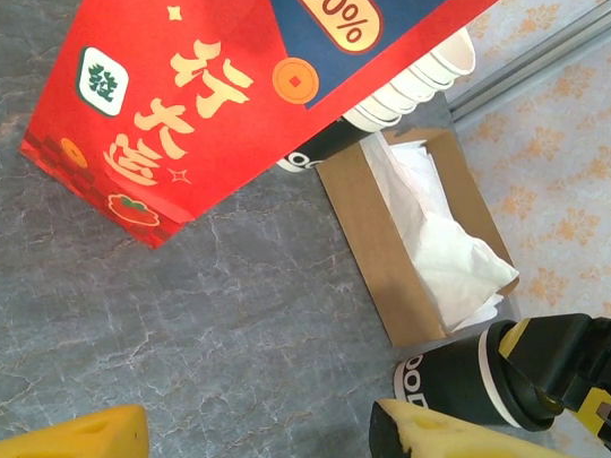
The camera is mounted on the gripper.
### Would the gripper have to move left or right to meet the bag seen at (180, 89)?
left

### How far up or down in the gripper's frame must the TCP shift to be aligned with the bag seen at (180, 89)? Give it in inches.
up by 2.1

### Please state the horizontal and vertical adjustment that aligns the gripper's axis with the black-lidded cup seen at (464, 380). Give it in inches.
right by 6.7 and down by 6.9

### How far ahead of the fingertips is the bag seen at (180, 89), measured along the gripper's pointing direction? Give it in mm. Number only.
149

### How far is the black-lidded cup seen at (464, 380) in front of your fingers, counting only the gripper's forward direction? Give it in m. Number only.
0.216

